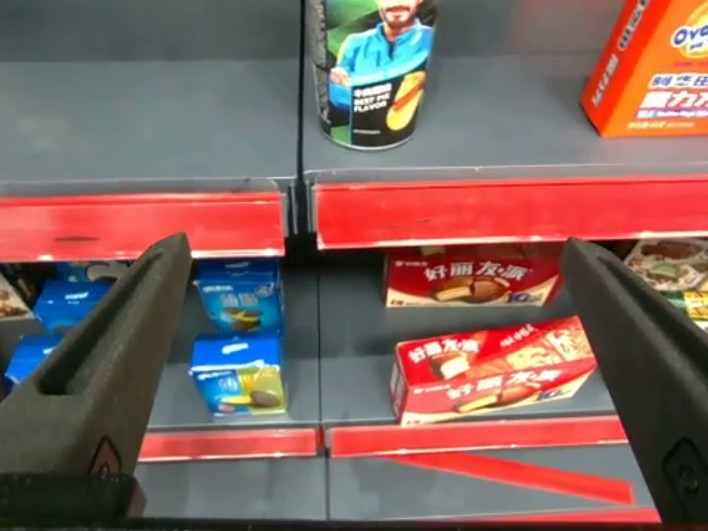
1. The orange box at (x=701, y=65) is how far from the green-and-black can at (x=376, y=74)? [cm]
19.3
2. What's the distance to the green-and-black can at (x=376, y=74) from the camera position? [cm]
27.9
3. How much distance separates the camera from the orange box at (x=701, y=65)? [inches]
11.3
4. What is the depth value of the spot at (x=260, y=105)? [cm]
34.2
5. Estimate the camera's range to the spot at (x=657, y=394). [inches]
3.5
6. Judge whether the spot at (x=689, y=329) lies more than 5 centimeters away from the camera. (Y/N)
Y
